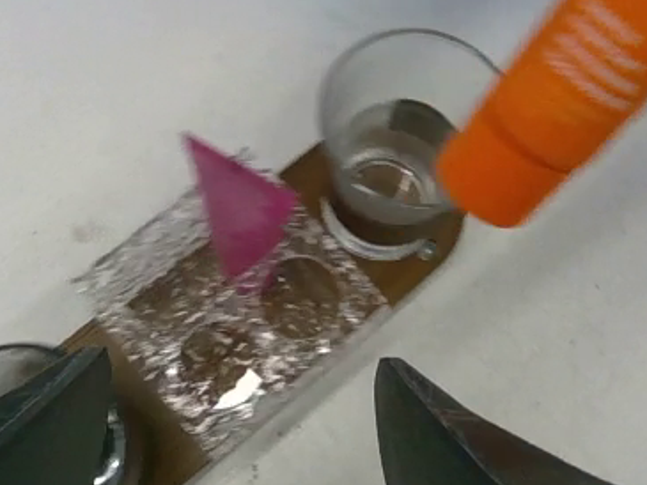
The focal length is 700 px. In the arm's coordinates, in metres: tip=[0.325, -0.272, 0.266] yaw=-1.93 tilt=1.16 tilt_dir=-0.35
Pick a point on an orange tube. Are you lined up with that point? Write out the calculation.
Orange tube: pixel (621, 16)
Where the gripper would land if it went straight down: (258, 427)
Gap right in the picture ≈ 0.073 m
Gap up in the picture ≈ 0.064 m
Picture right, in the arm's axes = (cos(yaw), sin(yaw)) = (cos(-1.93), sin(-1.93)) = (-0.352, -0.936)
Picture up, in the arm's axes = (-sin(yaw), cos(yaw)) = (0.936, -0.352)
Move = gap right × picture right + gap up × picture up = 0.073 × (-0.352, -0.936) + 0.064 × (0.936, -0.352) = (0.034, -0.091) m
Goal = tip + move = (0.325, -0.272) + (0.034, -0.091) = (0.359, -0.363) m
Distance to move = √(0.034² + (-0.091)²) = 0.097 m
Lined up (within 0.02 m)? 0.097 ≥ 0.02, so no
